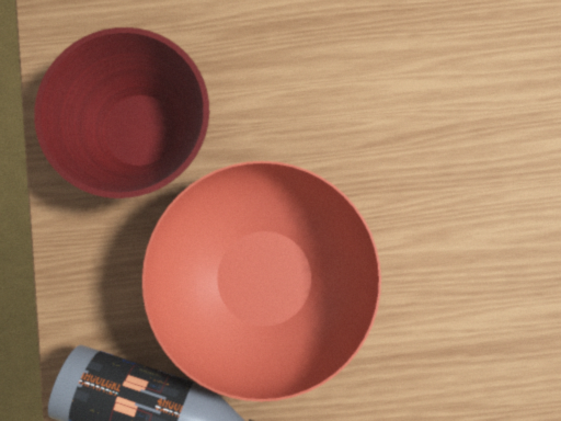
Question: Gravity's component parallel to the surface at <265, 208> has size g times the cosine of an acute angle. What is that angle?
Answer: Around 52°.

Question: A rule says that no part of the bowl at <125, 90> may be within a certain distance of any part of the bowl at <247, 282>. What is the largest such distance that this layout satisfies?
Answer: Around 1 cm.

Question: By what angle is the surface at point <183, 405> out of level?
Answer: Around 35°.

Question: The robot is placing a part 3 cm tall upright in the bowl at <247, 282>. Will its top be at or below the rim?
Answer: Yes.

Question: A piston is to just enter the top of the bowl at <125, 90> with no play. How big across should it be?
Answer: Around 11 cm.

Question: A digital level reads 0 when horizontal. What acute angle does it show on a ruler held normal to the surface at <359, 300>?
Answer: Around 30°.

